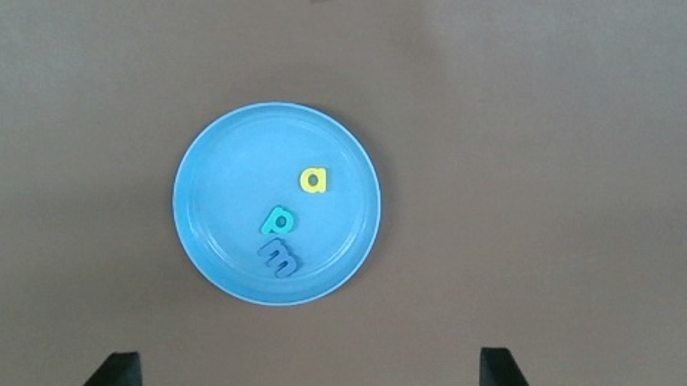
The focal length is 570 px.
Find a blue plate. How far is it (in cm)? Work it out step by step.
Pixel: (274, 233)
Edges: (173, 204), (379, 204)
Apparent span = 379 - 173 = 206 px
Real span ~ 19.7 cm
Distance from the camera = focal length * real span / apparent span = 570 * 19.7 / 206 = 54.5 cm
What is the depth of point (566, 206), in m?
0.568
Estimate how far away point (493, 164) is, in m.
0.563
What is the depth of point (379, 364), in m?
0.588
